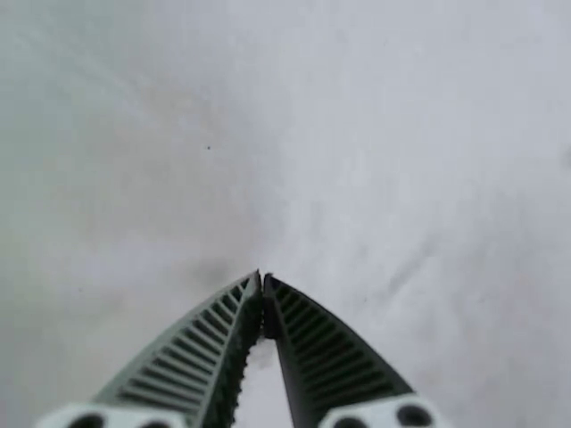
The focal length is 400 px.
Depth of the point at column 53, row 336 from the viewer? 0.140 metres
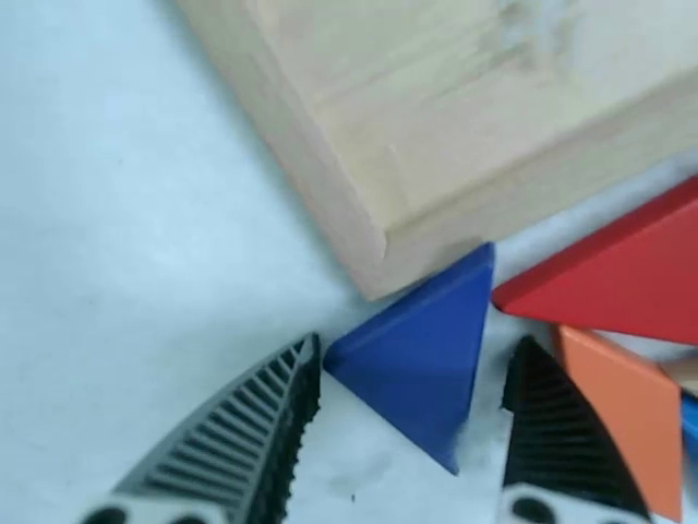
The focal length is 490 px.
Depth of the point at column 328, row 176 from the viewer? 0.099 metres
